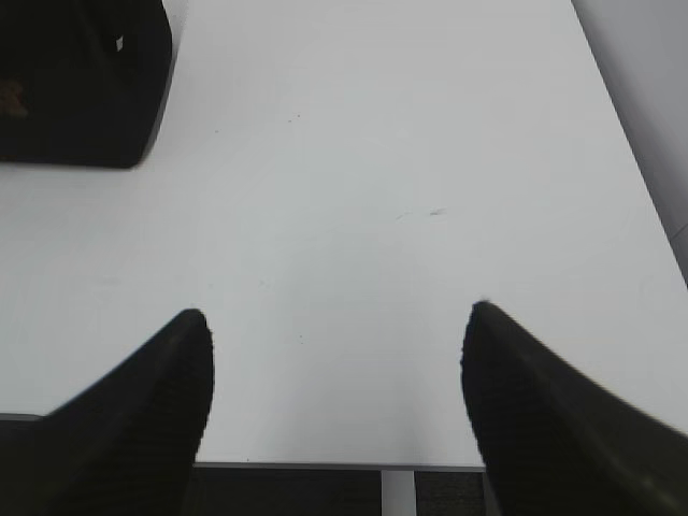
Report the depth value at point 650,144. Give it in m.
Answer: 0.476 meters
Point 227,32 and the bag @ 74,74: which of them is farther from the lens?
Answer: point 227,32
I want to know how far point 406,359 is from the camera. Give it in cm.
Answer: 34.3 centimeters
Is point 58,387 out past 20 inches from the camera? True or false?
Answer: false
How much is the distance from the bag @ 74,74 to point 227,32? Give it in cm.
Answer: 19.2 centimeters
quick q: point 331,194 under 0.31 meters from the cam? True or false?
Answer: false
